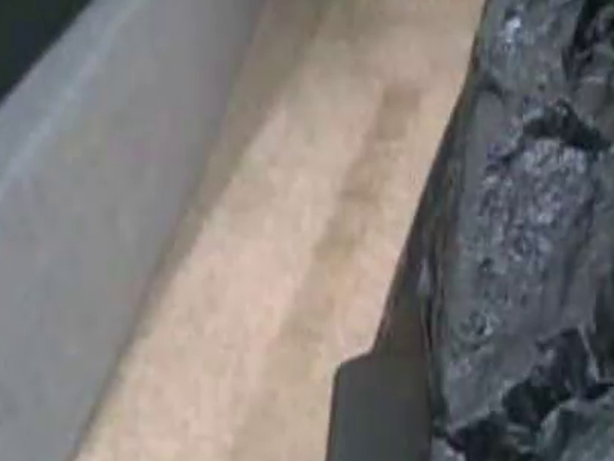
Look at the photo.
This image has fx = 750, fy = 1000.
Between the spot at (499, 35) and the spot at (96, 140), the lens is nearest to the spot at (499, 35).
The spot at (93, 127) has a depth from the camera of 62 cm.
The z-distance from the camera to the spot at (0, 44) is 55 cm.
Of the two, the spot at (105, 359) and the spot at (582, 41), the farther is the spot at (105, 359).
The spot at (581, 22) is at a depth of 13 cm.
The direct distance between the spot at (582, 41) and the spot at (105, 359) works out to 56 cm.
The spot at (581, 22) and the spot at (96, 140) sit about 54 cm from each other.
